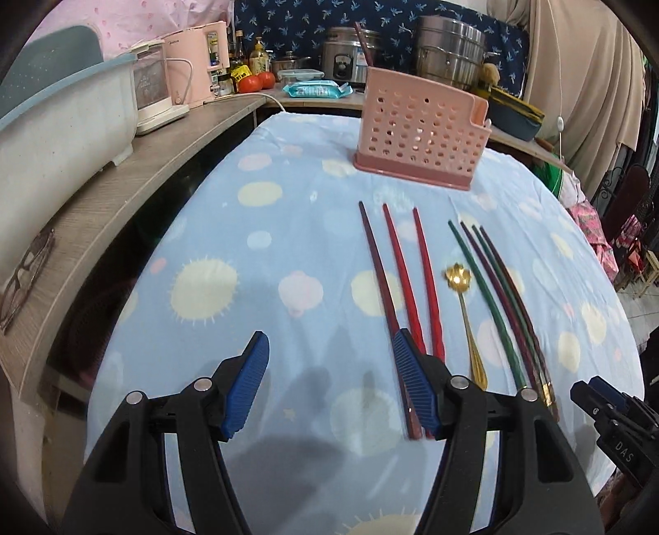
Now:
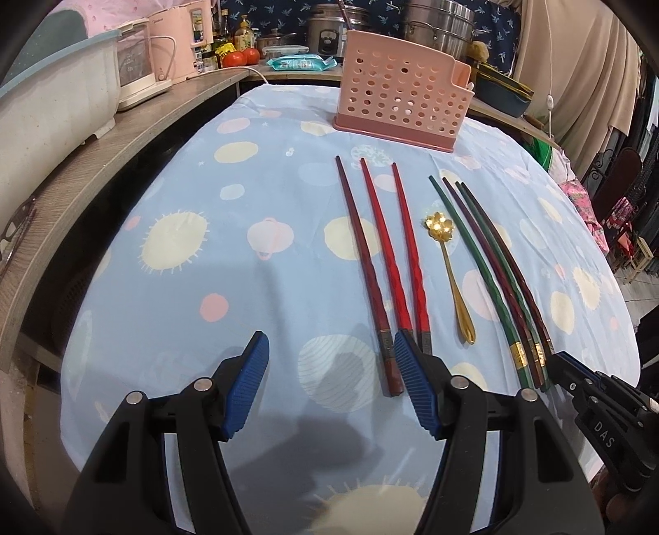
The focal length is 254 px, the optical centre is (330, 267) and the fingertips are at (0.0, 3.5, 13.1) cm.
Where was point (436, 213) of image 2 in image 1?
[455, 264]
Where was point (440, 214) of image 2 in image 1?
[459, 265]
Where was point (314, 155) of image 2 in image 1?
[338, 200]
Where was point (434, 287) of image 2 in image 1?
[452, 340]
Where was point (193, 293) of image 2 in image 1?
[225, 344]
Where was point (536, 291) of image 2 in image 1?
[545, 334]
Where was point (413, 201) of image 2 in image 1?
[433, 250]
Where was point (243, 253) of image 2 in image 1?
[275, 308]
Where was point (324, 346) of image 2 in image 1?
[353, 400]
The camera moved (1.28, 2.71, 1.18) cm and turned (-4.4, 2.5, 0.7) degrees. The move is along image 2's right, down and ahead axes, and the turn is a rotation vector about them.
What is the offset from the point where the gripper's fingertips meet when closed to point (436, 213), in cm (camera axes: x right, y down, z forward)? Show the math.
Same point in image 1: (455, 264)
Lens distortion: too large to triangulate
Estimated depth ~ 21.0 cm
Right of the camera ~ 9.5 cm
Down from the camera ~ -4.8 cm
Offset = (right, down, depth) - fingertips = (9.5, -4.8, 21.0) - (0.0, 3.5, 13.1) = (9.5, -8.3, 7.9) cm
Between the fingers? no
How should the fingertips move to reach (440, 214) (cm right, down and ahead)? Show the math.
Same point in image 1: (459, 265)
Lens distortion: too large to triangulate
Estimated depth ~ 20.9 cm
Right of the camera ~ 9.9 cm
Down from the camera ~ -4.7 cm
Offset = (right, down, depth) - fingertips = (9.9, -4.7, 20.9) - (0.0, 3.5, 13.1) = (9.9, -8.2, 7.8) cm
Between the fingers? no
